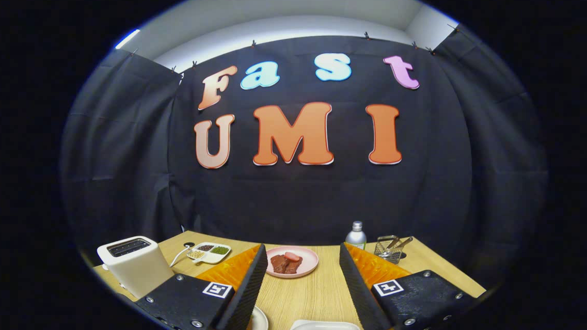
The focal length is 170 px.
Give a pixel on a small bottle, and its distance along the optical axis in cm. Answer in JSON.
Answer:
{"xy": [355, 236], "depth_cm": 40.6}

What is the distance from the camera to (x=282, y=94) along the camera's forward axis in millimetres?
814

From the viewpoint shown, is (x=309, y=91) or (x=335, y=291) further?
(x=309, y=91)

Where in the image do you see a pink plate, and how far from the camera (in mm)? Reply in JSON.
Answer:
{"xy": [309, 267], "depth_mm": 456}

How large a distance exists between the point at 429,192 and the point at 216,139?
46.63 inches

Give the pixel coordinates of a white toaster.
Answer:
[133,263]

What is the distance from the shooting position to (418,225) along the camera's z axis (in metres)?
0.630

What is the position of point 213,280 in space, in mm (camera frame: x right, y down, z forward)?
(-51, 79, 71)

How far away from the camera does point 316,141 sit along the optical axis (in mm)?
748

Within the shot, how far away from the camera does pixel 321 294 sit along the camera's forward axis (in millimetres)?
312

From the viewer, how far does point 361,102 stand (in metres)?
0.724

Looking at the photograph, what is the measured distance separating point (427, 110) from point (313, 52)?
761 mm

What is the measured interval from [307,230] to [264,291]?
1.442 ft

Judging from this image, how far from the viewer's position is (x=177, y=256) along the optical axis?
1.409ft

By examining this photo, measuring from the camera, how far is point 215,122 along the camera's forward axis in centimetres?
91.1

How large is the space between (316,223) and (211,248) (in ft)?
1.601

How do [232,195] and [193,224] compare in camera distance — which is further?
[193,224]

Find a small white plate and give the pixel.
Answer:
(258,325)

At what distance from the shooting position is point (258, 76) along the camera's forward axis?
0.867 meters

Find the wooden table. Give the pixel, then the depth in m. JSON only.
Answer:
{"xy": [309, 297], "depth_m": 0.307}

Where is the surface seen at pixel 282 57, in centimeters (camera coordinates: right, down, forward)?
(-8.0, -76.7, 84.9)

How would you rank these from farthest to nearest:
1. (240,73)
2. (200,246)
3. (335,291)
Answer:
(240,73) → (200,246) → (335,291)
